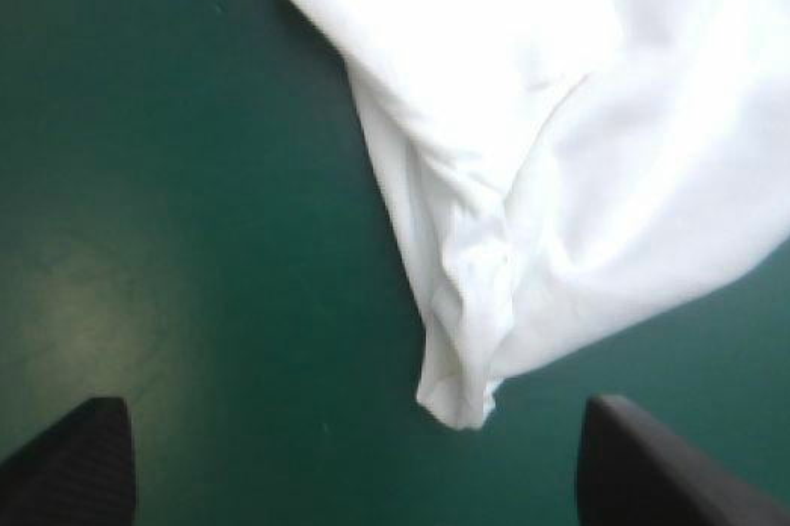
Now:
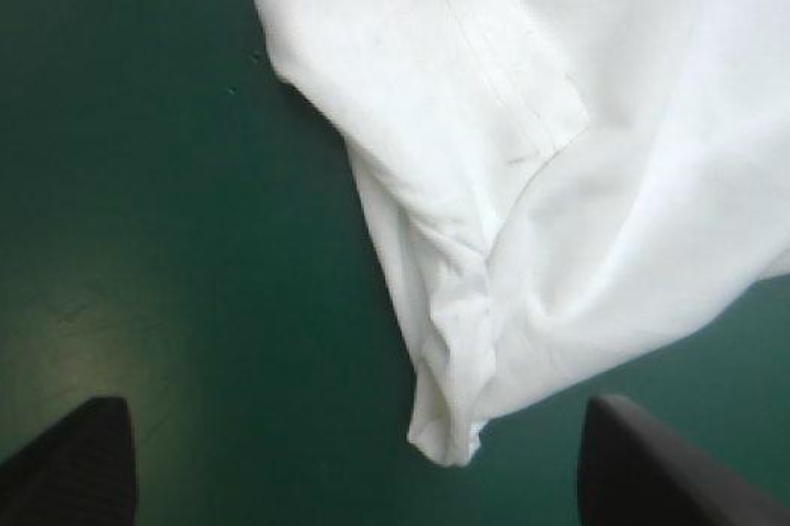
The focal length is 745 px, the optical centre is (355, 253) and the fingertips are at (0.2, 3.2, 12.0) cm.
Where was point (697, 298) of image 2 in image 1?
[738, 243]
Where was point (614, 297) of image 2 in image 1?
[645, 242]
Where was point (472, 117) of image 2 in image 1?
[490, 33]
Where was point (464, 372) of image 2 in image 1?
[479, 327]
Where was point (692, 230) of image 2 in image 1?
[735, 165]
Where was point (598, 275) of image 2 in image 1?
[628, 218]
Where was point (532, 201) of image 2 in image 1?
[556, 133]
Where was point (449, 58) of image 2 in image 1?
out of view
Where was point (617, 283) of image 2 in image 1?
[648, 226]
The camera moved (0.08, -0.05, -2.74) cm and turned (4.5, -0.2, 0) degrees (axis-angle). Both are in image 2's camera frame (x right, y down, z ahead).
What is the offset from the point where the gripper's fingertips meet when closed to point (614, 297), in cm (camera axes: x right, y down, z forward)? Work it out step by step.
Same point in image 1: (645, 242)
Lens distortion: small
Corrected for the turn = (645, 242) rotated by (-4.5, 0.2, 0) degrees = (649, 301)
Shift in x = 649 - 614 = 35 px
Pixels from centre = 649 - 355 = 294 px
Depth = (focal length * move right - pixels from centre * move ahead) / shift = (745 * 0.08 - 294 * (-2.74)) / 35 = (59.6 - (-805.56)) / 35 = 865.16 / 35 = 24.7 cm
Right of the camera = (x - centre x) * depth / focal length = (614 - 355) * 24.7 / 745 = 8.6 cm
Down from the camera = (y - centre y) * depth / focal length = (297 - 253) * 24.7 / 745 = 1.5 cm
Offset = (right, down, depth) - fingertips = (8.6, 1.5, 24.7) - (0.2, 3.2, 12.0) = (8.4, -1.7, 12.7) cm
Between the fingers? no
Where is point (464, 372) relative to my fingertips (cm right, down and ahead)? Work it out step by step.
Same point in image 1: (479, 327)
Lens distortion: small
Corrected for the turn = (479, 327) rotated by (-4.5, 0.2, 0) degrees = (483, 387)
Shift in x = 483 - 464 = 19 px
Pixels from centre = 483 - 355 = 128 px
Depth = (focal length * move right - pixels from centre * move ahead) / shift = (745 * 0.08 - 128 * (-2.74)) / 19 = (59.6 - (-350.72)) / 19 = 410.32 / 19 = 21.6 cm
Right of the camera = (x - centre x) * depth / focal length = (464 - 355) * 21.6 / 745 = 3.2 cm
Down from the camera = (y - centre y) * depth / focal length = (372 - 253) * 21.6 / 745 = 3.5 cm
Offset = (right, down, depth) - fingertips = (3.2, 3.5, 21.6) - (0.2, 3.2, 12.0) = (3.0, 0.3, 9.6) cm
Between the fingers? no
